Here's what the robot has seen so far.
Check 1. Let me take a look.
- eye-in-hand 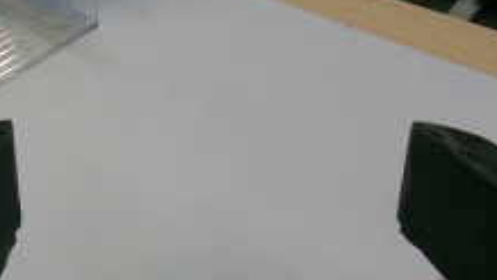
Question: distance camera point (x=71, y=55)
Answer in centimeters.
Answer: 34.1

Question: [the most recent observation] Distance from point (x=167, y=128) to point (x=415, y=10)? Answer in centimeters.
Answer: 27.0

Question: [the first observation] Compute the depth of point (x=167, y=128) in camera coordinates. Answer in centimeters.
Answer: 29.9

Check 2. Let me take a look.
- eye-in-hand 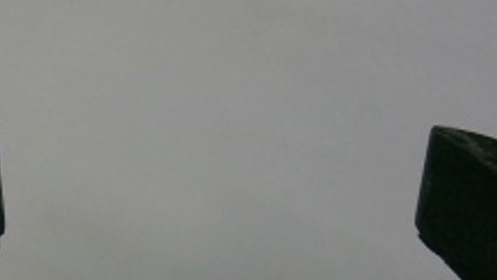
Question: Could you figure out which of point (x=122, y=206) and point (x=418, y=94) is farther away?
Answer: point (x=418, y=94)

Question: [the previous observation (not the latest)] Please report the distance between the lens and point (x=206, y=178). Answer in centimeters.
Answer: 27.5

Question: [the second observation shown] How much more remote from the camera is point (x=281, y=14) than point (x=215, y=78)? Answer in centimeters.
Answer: 4.1

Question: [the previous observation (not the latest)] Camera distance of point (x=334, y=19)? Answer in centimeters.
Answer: 43.4

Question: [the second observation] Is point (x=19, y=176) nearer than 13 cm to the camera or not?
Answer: No.

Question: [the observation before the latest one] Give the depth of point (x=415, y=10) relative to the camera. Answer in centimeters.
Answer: 45.5

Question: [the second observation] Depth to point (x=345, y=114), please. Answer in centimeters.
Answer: 24.0

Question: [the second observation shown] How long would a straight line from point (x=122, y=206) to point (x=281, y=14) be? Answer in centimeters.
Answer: 15.4

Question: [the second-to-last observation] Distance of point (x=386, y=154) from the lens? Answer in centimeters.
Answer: 30.0

